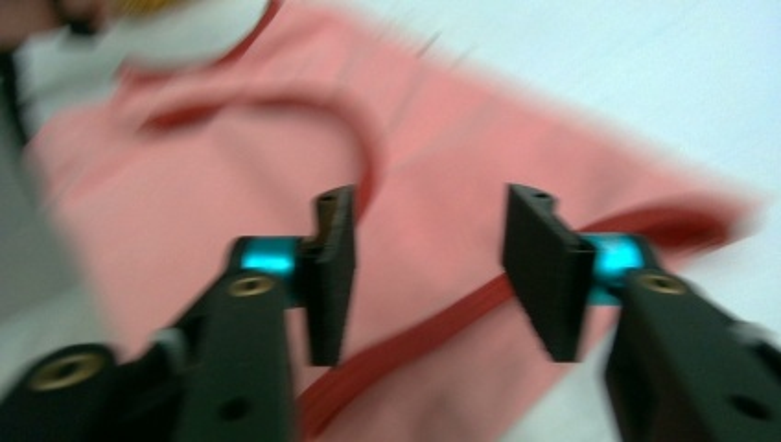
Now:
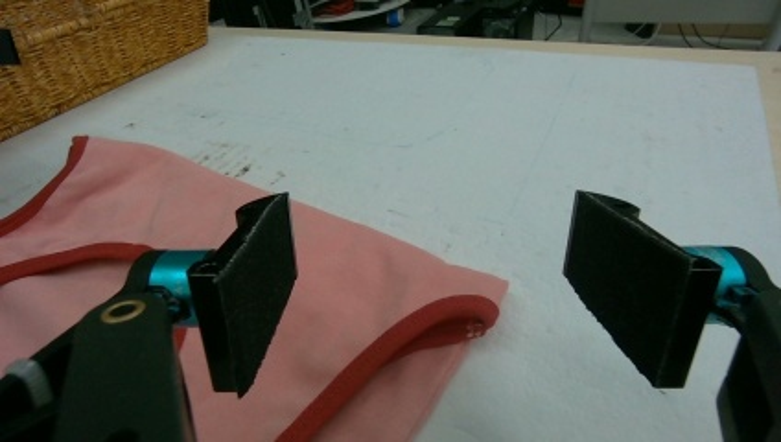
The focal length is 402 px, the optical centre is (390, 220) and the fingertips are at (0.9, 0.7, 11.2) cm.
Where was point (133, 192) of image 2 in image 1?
[321, 51]
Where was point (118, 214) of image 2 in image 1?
[309, 70]
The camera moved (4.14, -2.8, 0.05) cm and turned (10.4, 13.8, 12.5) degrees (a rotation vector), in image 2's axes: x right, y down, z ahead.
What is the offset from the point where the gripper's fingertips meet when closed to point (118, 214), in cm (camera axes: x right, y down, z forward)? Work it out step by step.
In image 1: (309, 70)
Lens distortion: small
With the camera's turn undone = (309, 70) rotated by (-10.4, -13.8, -12.5) degrees = (183, 171)
Disparity in x = 183 - 118 = 65 px
Pixels from centre = 183 - 390 = -207 px
Depth = (focal length * move right - pixels from centre * move ahead) / disparity = (402 * 4.14 - (-207) * 0.05) / 65 = (1664.28 - (-10.35)) / 65 = 1674.63 / 65 = 25.8 cm
Right of the camera = (x - centre x) * depth / focal length = (118 - 390) * 25.8 / 402 = -17.5 cm
Down from the camera = (y - centre y) * depth / focal length = (214 - 220) * 25.8 / 402 = -0.4 cm
From the fingertips = (right, down, depth) - fingertips = (-17.5, -0.4, 25.8) - (0.9, 0.7, 11.2) = (-18.4, -1.1, 14.6) cm
Between the fingers? no
